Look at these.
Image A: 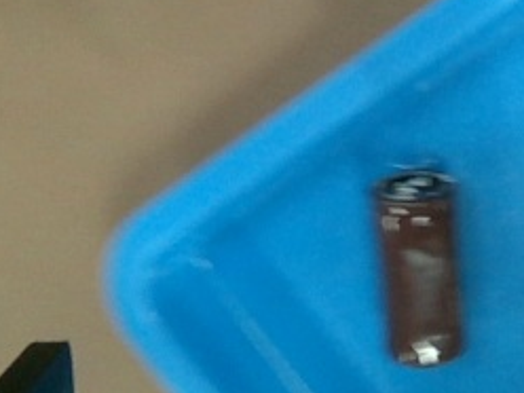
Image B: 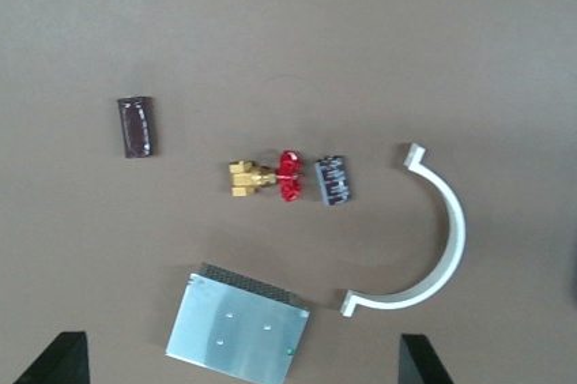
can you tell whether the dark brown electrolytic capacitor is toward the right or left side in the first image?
right
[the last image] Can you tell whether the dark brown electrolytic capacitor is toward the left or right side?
left
